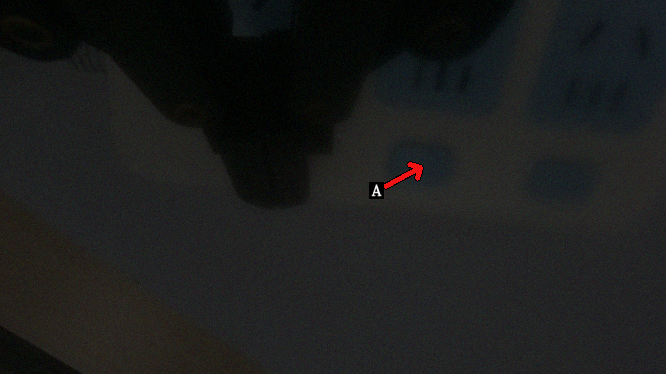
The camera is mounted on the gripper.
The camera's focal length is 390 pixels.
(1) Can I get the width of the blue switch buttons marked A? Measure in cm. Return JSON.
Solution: {"result_cm": 1.2}
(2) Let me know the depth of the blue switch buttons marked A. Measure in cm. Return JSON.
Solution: {"result_cm": 11.5}
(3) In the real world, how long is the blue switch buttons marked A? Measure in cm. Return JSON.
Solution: {"result_cm": 1.8}
